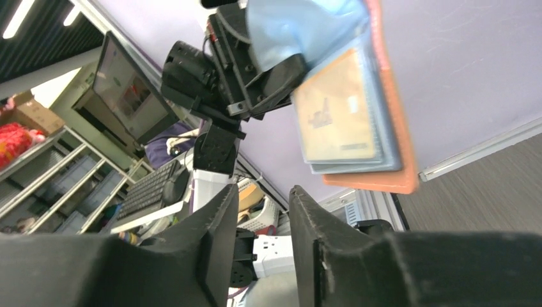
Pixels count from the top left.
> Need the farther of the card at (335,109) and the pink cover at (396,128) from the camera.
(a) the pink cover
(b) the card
b
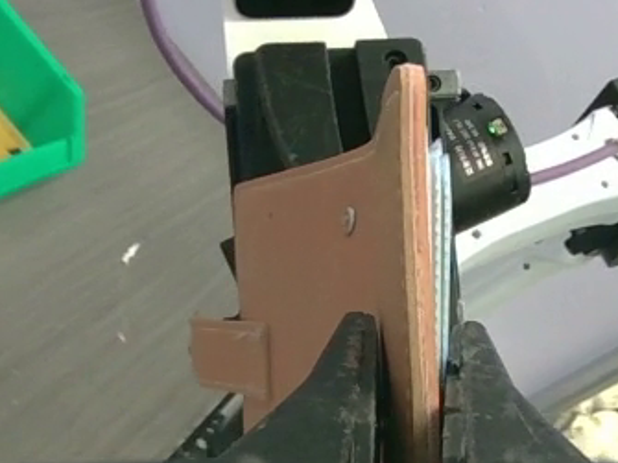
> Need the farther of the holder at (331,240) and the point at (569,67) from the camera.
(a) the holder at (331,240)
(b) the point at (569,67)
b
